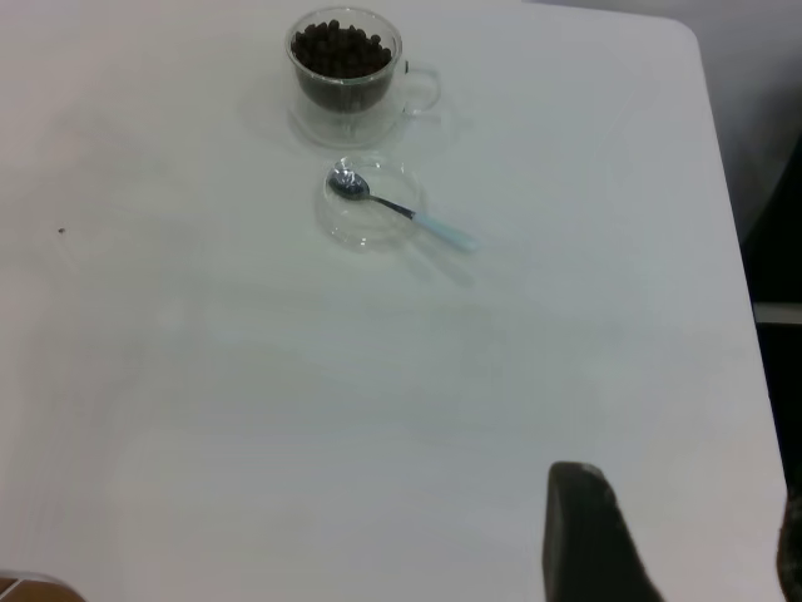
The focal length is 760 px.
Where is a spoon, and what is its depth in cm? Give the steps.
Location: (346, 182)
Edge pixels: (328, 174), (476, 248)
Span in the image = sqrt((476 - 328)^2 + (248 - 174)^2) = 165 px
True span: about 13.0 cm
Distance from the camera = focal length * true span / span in the image = 760 * 13.0 / 165 = 59.9 cm
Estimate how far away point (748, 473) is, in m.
0.495
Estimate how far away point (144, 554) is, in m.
0.441
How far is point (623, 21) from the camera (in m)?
0.723
